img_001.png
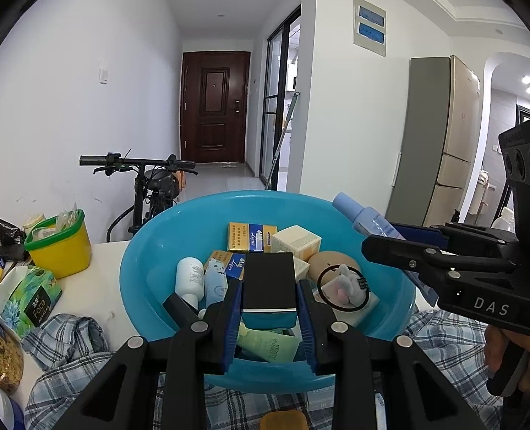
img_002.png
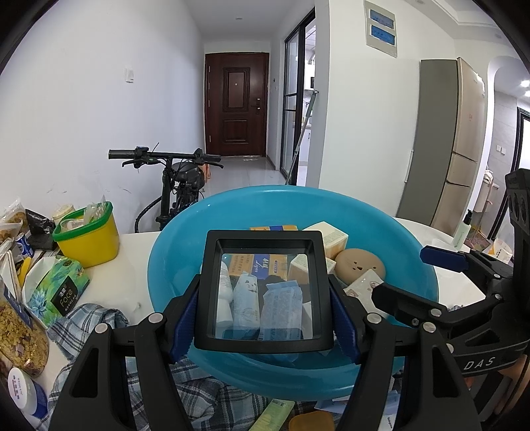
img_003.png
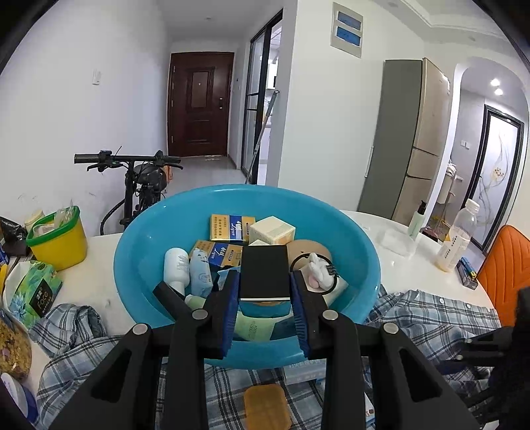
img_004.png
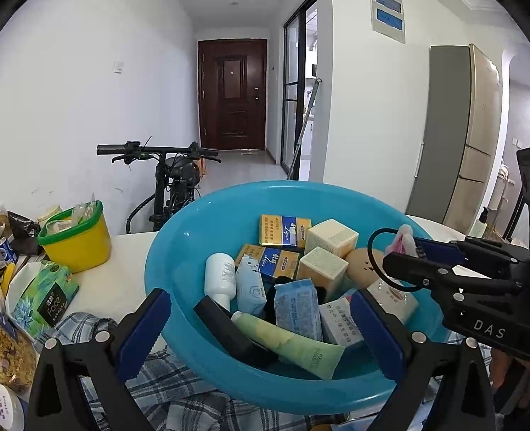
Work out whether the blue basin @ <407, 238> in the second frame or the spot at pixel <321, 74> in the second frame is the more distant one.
the spot at pixel <321, 74> in the second frame

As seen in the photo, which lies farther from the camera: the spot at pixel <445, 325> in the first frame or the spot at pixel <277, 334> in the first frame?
the spot at pixel <445, 325> in the first frame

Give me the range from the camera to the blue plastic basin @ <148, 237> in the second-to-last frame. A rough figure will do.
262 mm

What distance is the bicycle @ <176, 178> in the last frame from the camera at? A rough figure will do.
1176 mm

